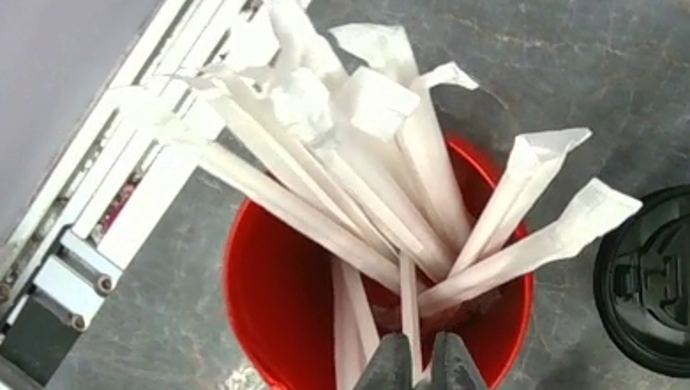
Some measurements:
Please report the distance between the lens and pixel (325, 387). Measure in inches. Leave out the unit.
10.9

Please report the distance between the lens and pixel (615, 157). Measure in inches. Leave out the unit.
14.8

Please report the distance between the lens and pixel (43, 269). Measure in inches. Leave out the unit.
18.1

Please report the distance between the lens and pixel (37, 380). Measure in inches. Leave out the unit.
18.1

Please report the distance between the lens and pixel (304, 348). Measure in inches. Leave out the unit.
11.3

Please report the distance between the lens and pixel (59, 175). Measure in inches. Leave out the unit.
18.0

